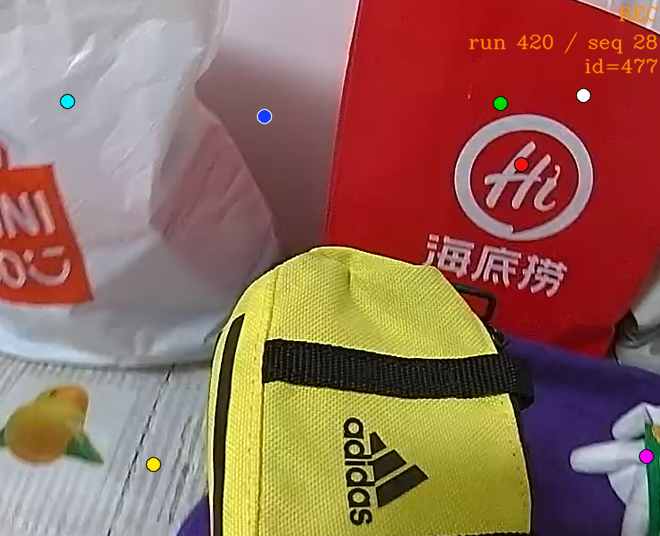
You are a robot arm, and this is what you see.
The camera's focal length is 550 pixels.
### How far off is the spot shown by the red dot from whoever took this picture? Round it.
about 31 centimetres

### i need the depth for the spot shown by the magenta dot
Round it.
about 30 centimetres

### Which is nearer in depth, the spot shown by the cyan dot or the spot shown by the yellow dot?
the spot shown by the cyan dot

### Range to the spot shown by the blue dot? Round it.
about 43 centimetres

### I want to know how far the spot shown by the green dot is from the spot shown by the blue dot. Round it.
about 20 centimetres

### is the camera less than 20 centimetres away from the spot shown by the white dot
no

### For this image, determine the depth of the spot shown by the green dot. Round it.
about 29 centimetres

